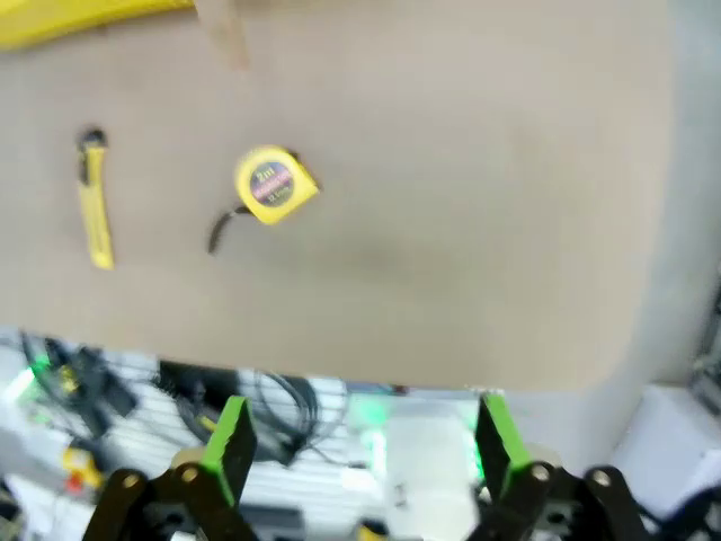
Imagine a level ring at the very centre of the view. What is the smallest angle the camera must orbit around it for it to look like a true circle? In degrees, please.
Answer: ~19°
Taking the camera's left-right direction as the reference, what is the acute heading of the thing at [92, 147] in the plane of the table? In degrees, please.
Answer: ~85°
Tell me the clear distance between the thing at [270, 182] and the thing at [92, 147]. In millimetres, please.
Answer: ~148 millimeters
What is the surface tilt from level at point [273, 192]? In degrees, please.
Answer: ~2°
